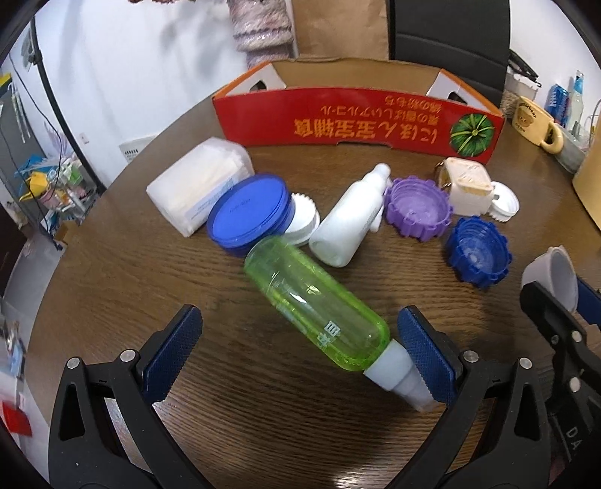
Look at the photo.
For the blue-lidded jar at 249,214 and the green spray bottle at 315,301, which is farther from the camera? The farther one is the blue-lidded jar.
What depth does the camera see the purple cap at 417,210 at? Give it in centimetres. It's roughly 15.3 cm from the lens.
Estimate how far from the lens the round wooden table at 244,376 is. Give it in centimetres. 11.2 cm or so.
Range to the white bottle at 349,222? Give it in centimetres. It's about 13.6 cm away.
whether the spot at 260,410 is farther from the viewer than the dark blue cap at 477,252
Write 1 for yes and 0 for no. 0
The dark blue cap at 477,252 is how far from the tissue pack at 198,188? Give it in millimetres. Approximately 216 mm.
